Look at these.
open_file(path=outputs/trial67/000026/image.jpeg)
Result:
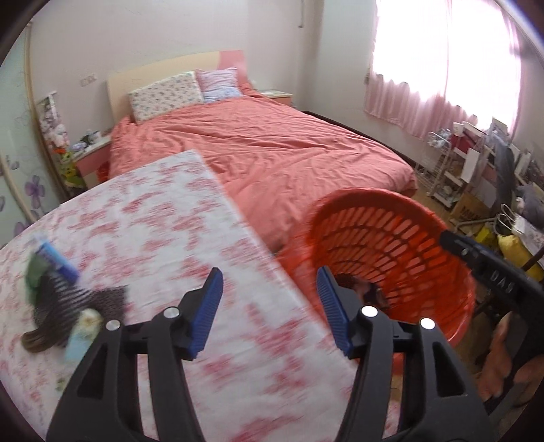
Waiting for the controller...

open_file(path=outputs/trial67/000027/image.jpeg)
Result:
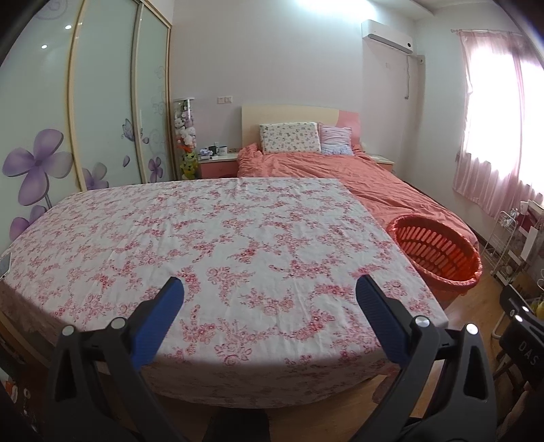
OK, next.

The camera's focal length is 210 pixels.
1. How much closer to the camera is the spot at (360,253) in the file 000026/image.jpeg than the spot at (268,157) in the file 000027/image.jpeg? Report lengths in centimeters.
154.5cm.
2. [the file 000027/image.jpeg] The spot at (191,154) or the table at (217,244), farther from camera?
The spot at (191,154).
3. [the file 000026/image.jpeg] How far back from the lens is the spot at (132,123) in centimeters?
Roughly 132.5cm.
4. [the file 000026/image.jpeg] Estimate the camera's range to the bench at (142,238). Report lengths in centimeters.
Roughly 22.0cm.
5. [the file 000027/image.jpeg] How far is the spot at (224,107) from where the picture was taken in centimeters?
Roughly 211.0cm.
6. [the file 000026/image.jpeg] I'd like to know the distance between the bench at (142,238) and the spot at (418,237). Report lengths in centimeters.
Roughly 41.8cm.
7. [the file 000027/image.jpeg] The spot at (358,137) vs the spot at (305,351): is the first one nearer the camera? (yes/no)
No.
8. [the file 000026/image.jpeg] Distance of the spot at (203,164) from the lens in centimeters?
Roughly 34.3cm.
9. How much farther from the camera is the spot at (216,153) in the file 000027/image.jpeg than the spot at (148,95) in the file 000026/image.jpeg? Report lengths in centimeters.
84.8cm.
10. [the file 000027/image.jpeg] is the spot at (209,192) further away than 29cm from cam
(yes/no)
Yes.
